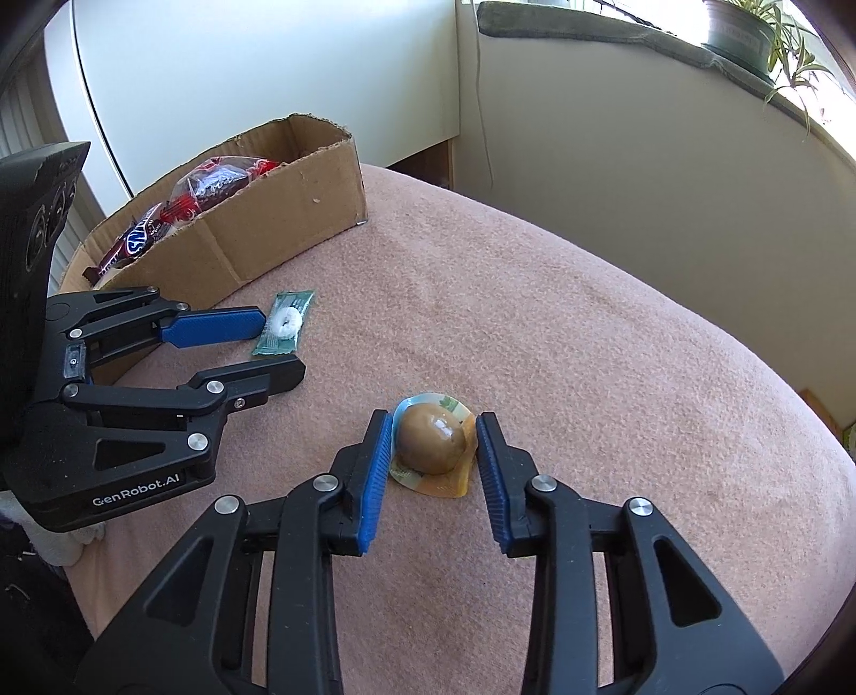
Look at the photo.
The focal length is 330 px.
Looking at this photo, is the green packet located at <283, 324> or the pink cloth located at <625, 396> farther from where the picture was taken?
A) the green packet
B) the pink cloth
A

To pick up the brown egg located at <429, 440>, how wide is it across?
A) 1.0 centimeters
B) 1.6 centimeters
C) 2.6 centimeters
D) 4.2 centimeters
C

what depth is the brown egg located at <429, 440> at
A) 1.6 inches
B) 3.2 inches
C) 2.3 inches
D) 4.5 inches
D

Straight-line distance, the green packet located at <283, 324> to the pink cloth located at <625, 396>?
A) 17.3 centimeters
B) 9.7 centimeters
A

